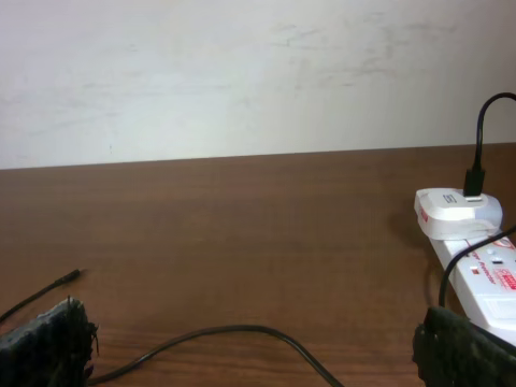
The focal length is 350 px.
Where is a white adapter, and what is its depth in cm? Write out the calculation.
Position in the image: (457, 216)
Opposite edges: (457, 190), (457, 239)
Apparent size = 239 - 190 = 49 px
Actual size ~ 4.9 cm
Depth = focal length * actual size / apparent size = 350 * 4.9 / 49 = 35.0 cm
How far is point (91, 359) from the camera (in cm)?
28.9
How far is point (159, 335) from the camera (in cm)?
30.4
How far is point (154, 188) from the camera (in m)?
0.558
